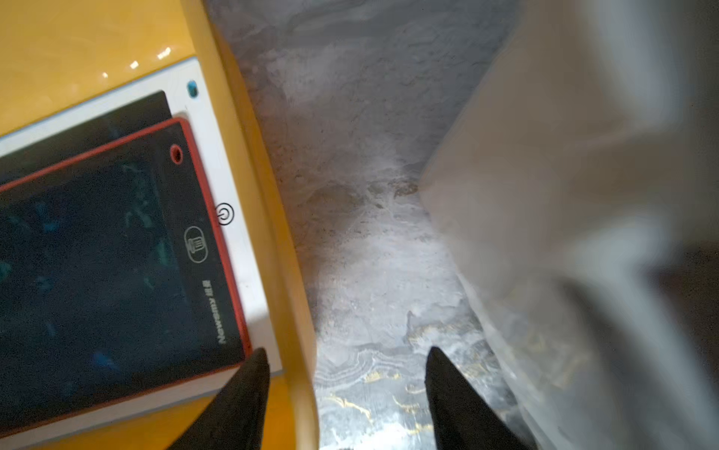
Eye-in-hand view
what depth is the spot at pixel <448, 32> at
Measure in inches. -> 6.0 inches
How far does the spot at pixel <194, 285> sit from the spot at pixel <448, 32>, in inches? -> 8.2 inches
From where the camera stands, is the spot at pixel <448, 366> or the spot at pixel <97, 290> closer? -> the spot at pixel <448, 366>
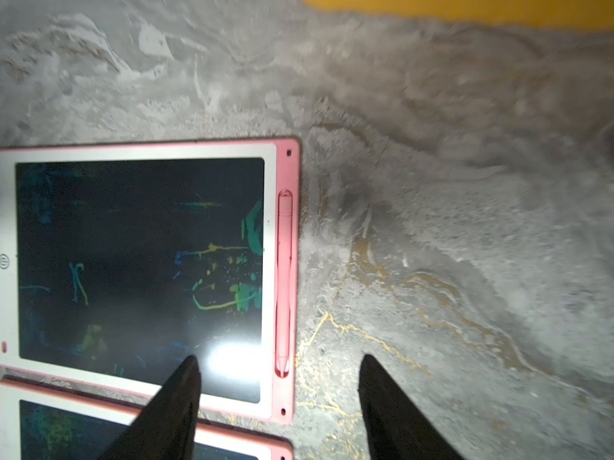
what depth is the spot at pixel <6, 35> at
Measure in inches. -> 7.9 inches
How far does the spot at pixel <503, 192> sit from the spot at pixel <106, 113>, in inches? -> 11.4 inches
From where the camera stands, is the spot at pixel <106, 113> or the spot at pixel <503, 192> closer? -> the spot at pixel <503, 192>
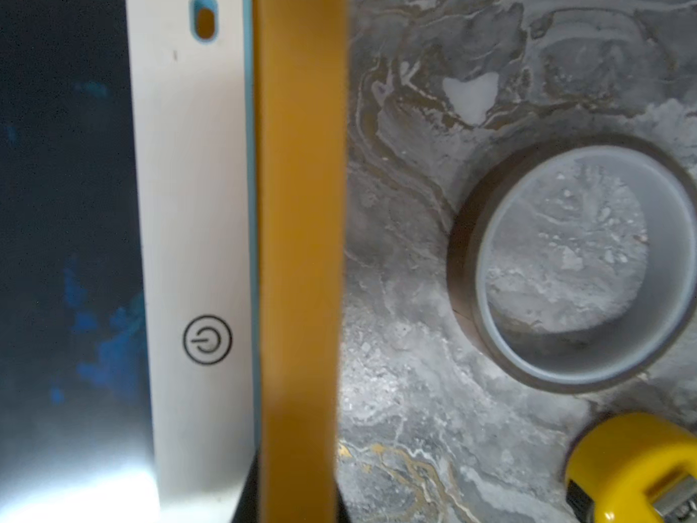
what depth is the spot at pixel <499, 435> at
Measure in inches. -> 6.6 inches
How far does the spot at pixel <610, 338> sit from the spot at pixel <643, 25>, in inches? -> 4.6 inches
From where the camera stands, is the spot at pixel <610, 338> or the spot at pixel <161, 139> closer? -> the spot at pixel <161, 139>
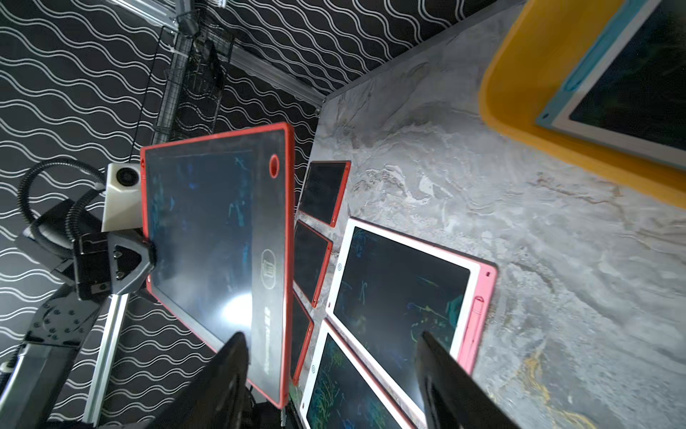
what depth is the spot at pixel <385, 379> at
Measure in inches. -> 13.5 inches
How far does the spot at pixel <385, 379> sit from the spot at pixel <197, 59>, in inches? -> 27.6 inches
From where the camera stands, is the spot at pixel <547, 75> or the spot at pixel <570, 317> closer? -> the spot at pixel <570, 317>
